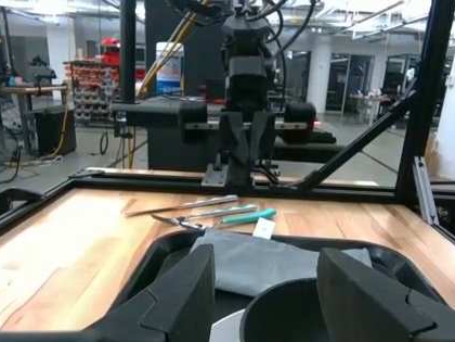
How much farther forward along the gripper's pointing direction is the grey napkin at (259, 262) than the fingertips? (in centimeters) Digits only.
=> 30.1
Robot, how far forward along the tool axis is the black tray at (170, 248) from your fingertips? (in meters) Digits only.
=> 0.375
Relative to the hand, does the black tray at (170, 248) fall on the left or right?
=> left
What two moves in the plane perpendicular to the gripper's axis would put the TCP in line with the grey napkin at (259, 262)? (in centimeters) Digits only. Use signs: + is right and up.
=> (2.0, -17.5)
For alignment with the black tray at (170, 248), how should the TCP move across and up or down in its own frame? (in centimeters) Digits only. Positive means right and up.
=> (-10.8, -19.4)
